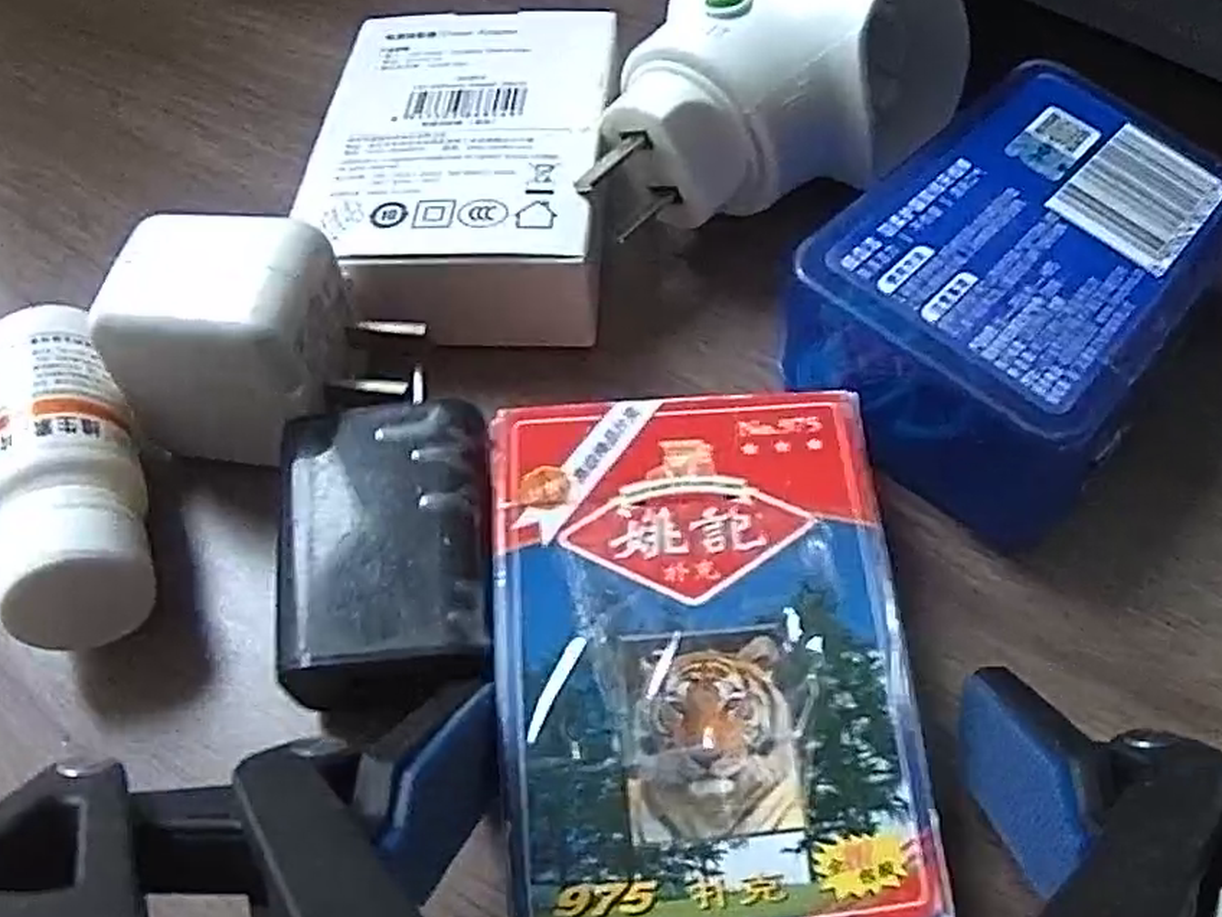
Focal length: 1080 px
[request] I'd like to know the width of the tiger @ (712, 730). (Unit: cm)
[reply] It measures about 2.3 cm.
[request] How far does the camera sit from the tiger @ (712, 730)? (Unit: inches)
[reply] Maybe 5.8 in.
